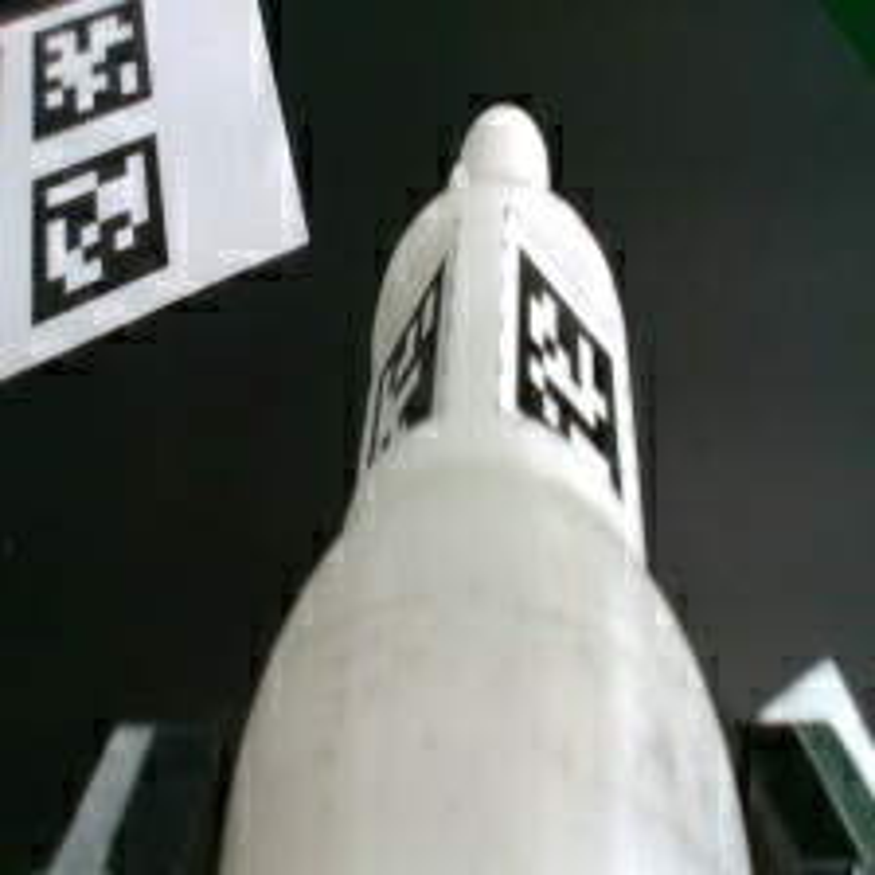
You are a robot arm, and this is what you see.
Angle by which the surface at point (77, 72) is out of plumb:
90 deg
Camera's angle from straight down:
36 deg
